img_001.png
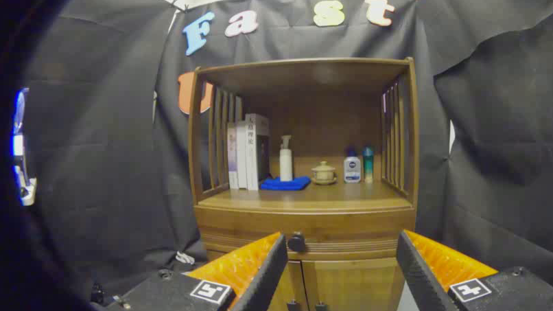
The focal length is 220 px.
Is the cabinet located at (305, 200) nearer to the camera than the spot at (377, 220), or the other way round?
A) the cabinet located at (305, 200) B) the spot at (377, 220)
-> B)
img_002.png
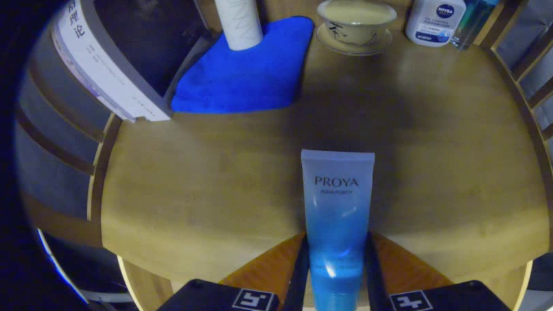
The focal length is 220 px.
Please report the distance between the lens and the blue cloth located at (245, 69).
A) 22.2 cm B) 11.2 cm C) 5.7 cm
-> A)
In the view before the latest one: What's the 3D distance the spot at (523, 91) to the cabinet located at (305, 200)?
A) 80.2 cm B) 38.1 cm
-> A)
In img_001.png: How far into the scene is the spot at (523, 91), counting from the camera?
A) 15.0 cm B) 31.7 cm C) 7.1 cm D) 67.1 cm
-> B)
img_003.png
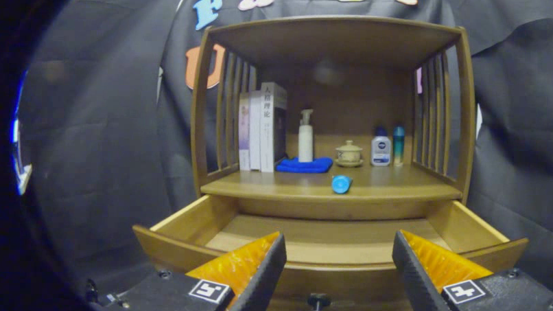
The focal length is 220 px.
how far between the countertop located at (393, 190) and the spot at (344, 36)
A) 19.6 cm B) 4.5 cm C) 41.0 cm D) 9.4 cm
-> C)
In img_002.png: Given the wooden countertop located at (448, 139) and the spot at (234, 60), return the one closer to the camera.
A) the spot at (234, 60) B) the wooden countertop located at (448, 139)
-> B)
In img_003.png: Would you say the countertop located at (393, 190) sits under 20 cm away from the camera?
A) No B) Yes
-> A)
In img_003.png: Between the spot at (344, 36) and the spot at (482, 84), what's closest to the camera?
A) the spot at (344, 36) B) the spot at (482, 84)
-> A)
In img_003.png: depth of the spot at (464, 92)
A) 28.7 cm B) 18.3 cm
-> A)
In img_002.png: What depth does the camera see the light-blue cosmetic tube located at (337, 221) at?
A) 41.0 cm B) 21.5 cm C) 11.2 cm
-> C)
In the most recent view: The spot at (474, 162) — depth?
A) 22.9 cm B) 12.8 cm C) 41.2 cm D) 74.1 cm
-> D)
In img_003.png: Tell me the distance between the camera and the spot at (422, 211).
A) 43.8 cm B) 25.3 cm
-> A)
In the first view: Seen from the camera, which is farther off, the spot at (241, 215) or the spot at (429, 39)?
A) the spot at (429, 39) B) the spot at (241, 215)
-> A)
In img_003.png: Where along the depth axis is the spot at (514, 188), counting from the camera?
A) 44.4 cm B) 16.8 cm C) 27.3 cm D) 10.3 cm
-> A)
